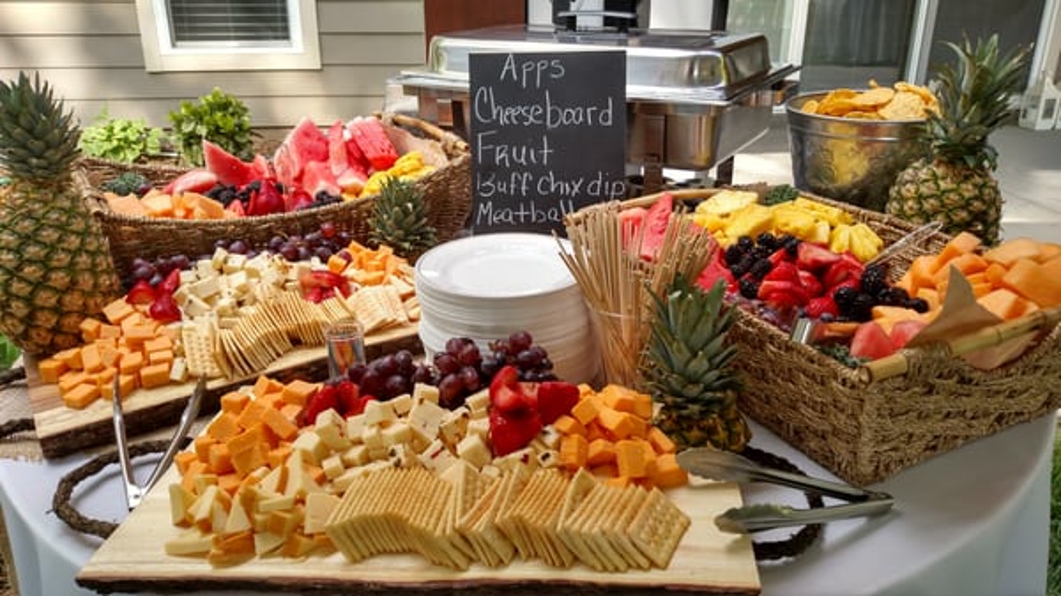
Taking its longest dimension, the stainless steel chafing dish near (660, 89) measures about 0.56 m.
The estimated width of the metal tong near (775, 511) is 0.06 m.
At full length, the chafing dish lid near (641, 46) measures close to 0.52 m.
The span of the wicker basket near (262, 229) along its longest direction is 0.51 m.
The estimated depth of the stainless steel chafing dish near (660, 89) from the camera is 1.52 m.
Ranking the wicker basket near (262, 229) and the cheese platter near (172, 398) by depth, the farther comes out as the wicker basket.
